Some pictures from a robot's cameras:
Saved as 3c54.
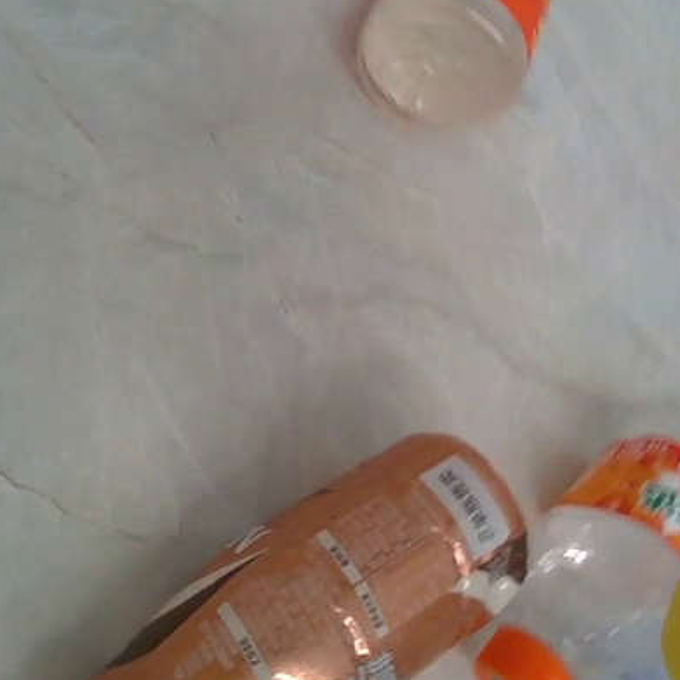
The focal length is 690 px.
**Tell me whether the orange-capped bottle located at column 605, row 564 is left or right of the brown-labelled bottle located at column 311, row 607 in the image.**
right

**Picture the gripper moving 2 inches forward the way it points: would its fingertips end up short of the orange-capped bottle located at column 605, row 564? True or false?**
true

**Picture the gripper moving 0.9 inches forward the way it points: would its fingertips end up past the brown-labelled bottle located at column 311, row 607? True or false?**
false

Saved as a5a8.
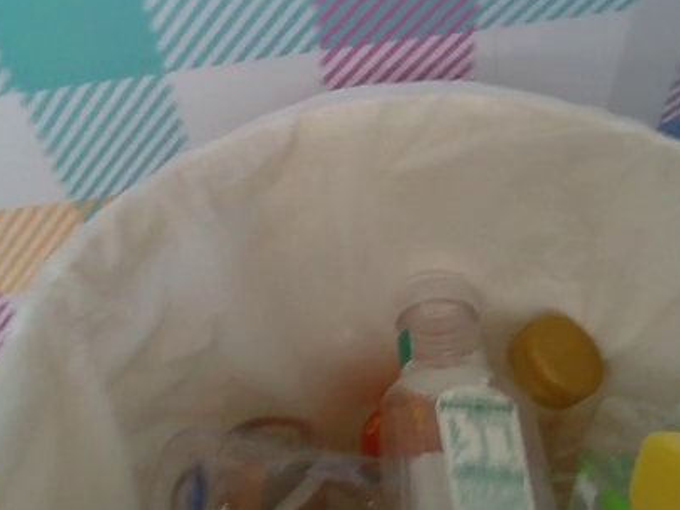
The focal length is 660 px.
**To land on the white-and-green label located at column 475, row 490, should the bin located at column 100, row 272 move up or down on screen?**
down

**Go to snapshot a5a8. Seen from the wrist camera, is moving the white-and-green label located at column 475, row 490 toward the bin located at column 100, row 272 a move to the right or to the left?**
left

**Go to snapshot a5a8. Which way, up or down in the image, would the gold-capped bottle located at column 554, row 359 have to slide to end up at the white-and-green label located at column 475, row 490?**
down

